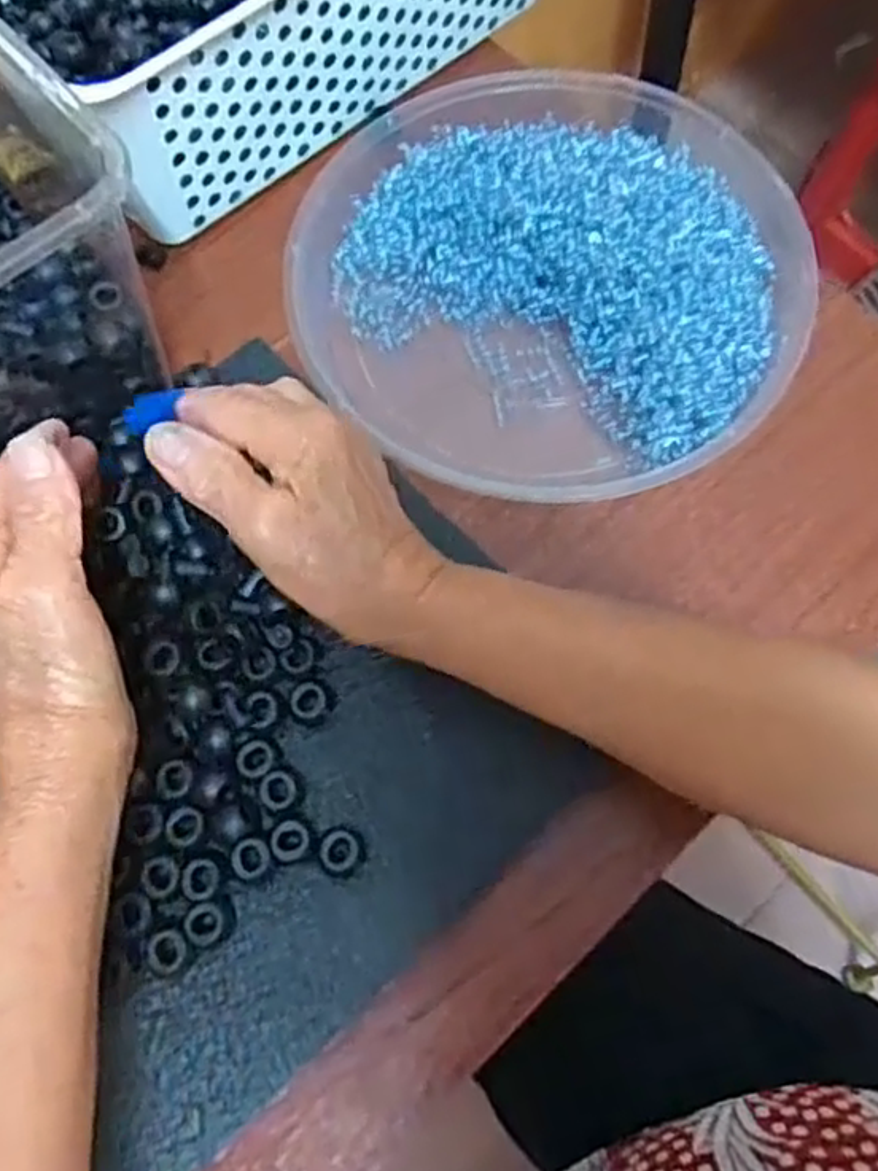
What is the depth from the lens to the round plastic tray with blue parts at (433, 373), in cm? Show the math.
Edge pixels: (282, 283), (819, 283)
Physical size parallel to the image plane ~ 25.3 cm
Size in pixels = 819 - 282 = 537 px
Focal length ~ 940 px
Distance from the camera = focal length * physical size / size in pixels = 940 * 25.3 / 537 = 44.3 cm
